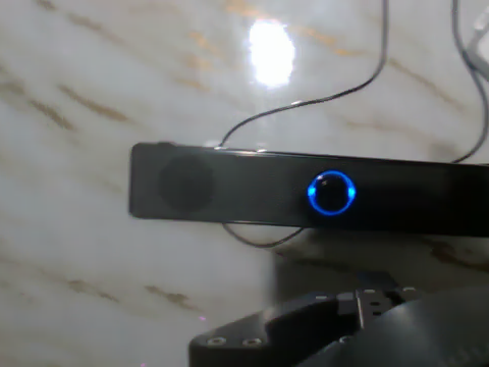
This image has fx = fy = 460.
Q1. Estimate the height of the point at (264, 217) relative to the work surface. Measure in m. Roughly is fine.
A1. Its height is 0.05 m.

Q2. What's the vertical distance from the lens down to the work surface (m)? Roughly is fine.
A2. It's 0.41 m up.

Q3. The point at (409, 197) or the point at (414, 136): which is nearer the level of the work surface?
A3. The point at (414, 136) is lower.

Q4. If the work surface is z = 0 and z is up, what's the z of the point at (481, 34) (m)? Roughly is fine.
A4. Its height is 0.03 m.

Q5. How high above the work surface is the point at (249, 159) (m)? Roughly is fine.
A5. It's 0.05 m up.

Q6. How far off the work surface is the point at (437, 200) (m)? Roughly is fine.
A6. Its height is 0.05 m.

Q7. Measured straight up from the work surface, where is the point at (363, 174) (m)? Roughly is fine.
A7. Its height is 0.05 m.

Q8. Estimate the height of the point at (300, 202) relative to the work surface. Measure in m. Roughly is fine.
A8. It's 0.05 m up.

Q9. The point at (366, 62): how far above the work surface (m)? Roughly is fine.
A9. It's 0.00 m up.

